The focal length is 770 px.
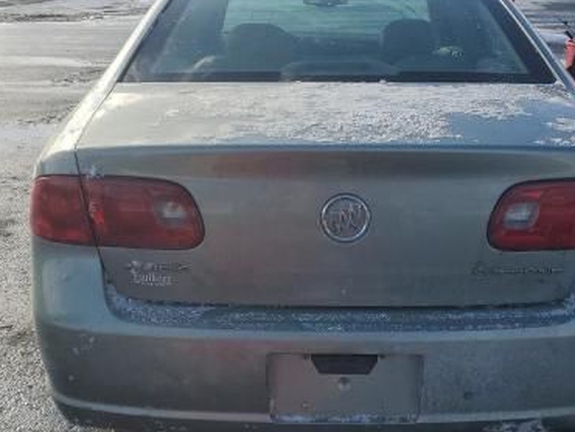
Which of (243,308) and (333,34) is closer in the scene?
(243,308)

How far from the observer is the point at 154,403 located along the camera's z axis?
2143 mm

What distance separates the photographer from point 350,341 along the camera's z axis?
200 centimetres

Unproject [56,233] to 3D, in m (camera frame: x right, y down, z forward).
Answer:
(-0.64, 0.05, 2.18)

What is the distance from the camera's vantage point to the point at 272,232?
2.02 meters

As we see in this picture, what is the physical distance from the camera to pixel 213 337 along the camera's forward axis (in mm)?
2028

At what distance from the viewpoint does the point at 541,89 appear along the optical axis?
2580 millimetres

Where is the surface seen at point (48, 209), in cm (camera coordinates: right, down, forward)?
(-66, -2, 217)

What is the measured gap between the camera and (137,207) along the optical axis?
6.84 feet

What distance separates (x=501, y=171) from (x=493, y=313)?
39 cm

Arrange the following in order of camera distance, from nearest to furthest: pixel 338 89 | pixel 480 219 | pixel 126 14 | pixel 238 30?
pixel 480 219, pixel 338 89, pixel 238 30, pixel 126 14

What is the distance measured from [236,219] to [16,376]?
5.84ft

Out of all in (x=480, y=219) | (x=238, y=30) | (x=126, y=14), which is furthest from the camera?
(x=126, y=14)

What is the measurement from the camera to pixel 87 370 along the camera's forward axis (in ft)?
7.07

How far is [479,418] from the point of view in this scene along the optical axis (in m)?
2.07

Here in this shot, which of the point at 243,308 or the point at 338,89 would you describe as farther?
the point at 338,89

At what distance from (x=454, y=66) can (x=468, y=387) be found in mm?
1297

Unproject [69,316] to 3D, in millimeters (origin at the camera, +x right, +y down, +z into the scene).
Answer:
(-593, 273, 2138)

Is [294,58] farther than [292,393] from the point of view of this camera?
Yes

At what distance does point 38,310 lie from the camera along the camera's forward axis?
7.23 feet

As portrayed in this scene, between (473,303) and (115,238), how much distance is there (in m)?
0.99

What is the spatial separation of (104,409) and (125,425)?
72 mm

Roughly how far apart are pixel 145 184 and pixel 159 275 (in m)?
0.25
